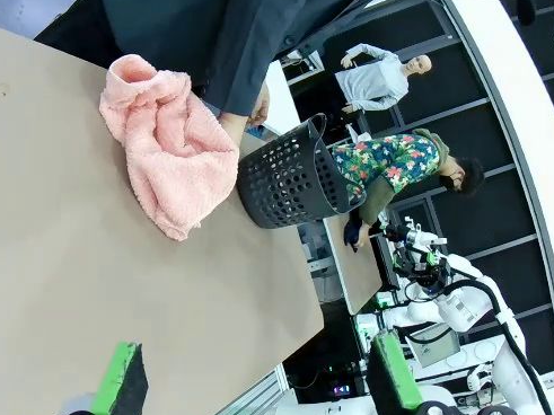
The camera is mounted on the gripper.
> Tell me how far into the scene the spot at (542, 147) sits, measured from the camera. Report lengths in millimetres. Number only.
4046
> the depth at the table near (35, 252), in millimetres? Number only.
401
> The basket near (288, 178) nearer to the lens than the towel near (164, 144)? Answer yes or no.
no
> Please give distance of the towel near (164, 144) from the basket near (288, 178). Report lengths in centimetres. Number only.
31.6
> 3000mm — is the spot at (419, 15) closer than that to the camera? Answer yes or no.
no
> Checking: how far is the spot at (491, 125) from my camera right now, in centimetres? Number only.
446.4
